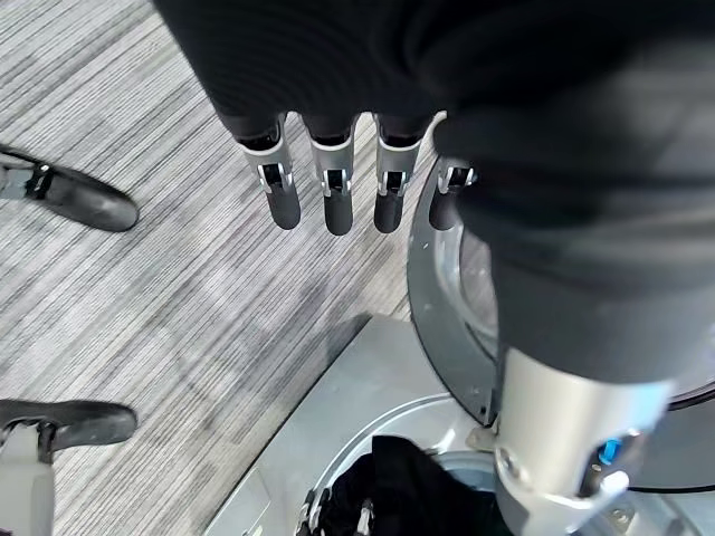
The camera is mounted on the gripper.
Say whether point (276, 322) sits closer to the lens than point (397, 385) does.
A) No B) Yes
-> A) No
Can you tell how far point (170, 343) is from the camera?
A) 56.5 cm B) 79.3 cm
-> A) 56.5 cm
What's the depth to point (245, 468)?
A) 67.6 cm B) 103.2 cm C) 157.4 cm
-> A) 67.6 cm
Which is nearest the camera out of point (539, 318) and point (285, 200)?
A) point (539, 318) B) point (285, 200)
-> A) point (539, 318)
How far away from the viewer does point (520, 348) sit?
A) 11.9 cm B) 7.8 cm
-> B) 7.8 cm
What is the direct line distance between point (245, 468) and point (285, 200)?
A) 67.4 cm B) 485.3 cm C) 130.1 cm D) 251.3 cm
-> A) 67.4 cm
